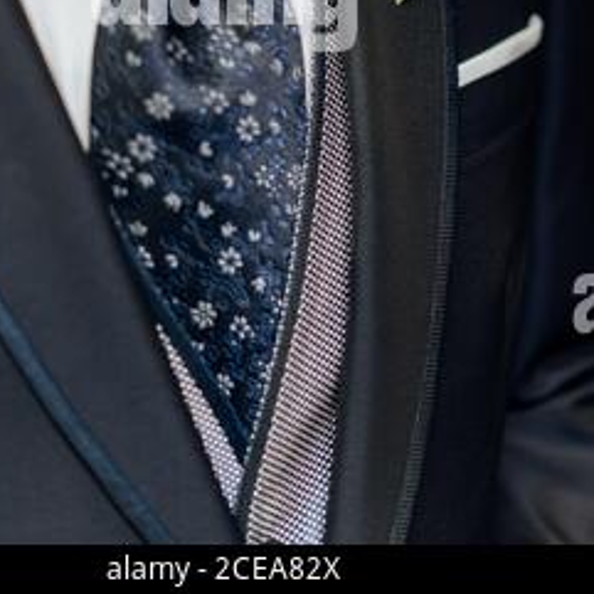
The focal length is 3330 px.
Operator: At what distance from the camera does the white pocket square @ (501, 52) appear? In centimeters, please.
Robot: The camera sees the white pocket square @ (501, 52) at a depth of 126 cm.
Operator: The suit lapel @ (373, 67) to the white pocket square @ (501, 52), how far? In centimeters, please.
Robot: Taking depth into account, the suit lapel @ (373, 67) and the white pocket square @ (501, 52) are 8 cm apart.
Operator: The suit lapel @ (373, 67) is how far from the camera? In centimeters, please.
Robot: Relative to the camera, the suit lapel @ (373, 67) sits at a depth of 121 cm.
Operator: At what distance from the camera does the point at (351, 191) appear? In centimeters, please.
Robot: Relative to the camera, the point at (351, 191) sits at a depth of 119 cm.
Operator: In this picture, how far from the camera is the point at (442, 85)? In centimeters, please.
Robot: The image puts the point at (442, 85) at a depth of 123 cm.
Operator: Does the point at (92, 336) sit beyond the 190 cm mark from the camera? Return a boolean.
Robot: false
